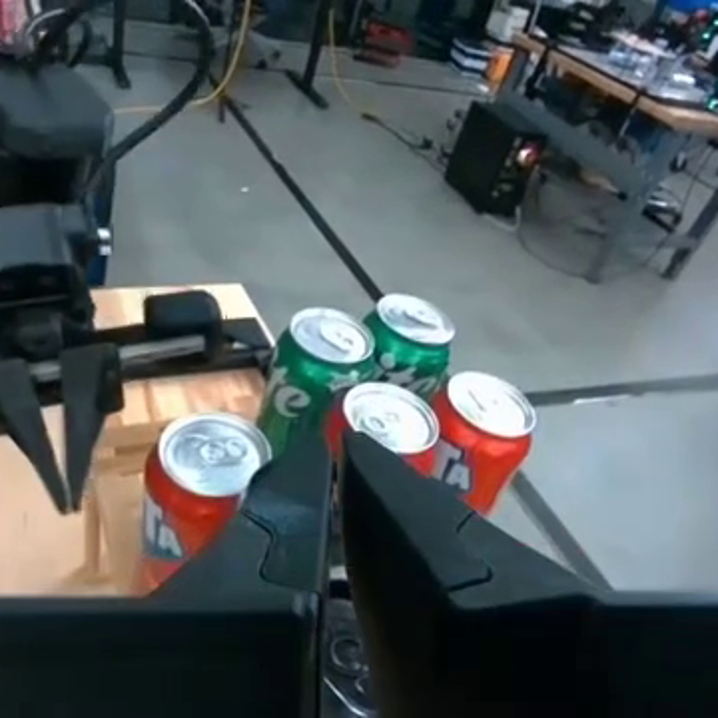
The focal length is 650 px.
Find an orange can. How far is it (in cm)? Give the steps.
Position in the image: (485, 411)
Endpoints: (433, 405), (519, 466)
Size in pixels = √((519 - 433)² + (466 - 405)²) = 105 px
Physical size ≈ 6.0 cm
Distance = focal length × physical size / size in pixels = 650 × 6.0 / 105 = 37.1 cm
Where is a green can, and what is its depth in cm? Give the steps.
Position in the image: (411, 328)
Endpoints: (365, 324), (449, 360)
Size in pixels = √((449 - 365)² + (360 - 324)²) = 91 px
Physical size ≈ 6.0 cm
Distance = focal length × physical size / size in pixels = 650 × 6.0 / 91 = 42.9 cm
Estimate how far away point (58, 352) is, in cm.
33.2
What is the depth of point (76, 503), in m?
0.301
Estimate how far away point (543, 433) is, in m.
2.151
